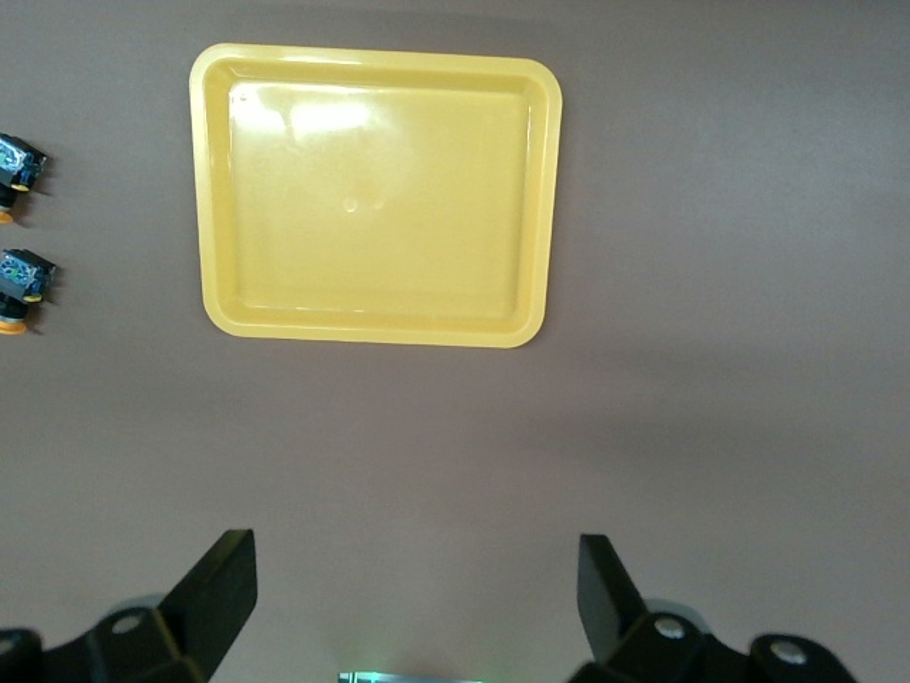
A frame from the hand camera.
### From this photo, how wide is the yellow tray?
336 mm

